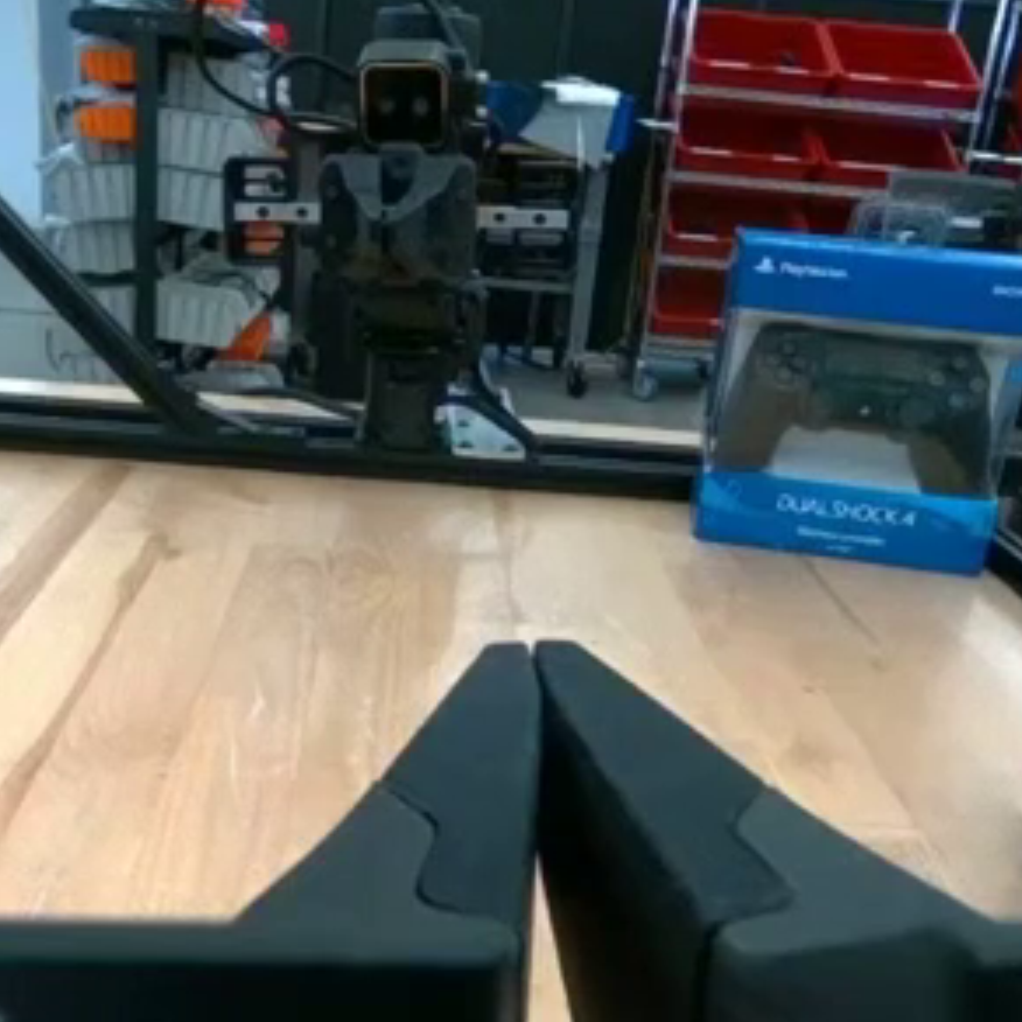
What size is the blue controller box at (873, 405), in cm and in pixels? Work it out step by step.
Actual span ≈ 17.7 cm
Opposite edges: (853, 555), (895, 246)
Span in pixels = √((895 − 853)² + (555 − 246)²) = 312 px
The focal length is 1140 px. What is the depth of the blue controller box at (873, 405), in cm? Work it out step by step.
Distance from the camera = focal length × actual span ÷ span in pixels = 1140 × 17.7 ÷ 312 = 64.7 cm
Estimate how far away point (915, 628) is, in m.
0.585
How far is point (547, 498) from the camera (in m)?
0.735
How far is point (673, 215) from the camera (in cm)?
369.6
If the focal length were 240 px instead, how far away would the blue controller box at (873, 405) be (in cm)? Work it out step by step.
Distance from the camera = focal length × actual span ÷ span in pixels = 240 × 17.7 ÷ 312 = 13.6 cm
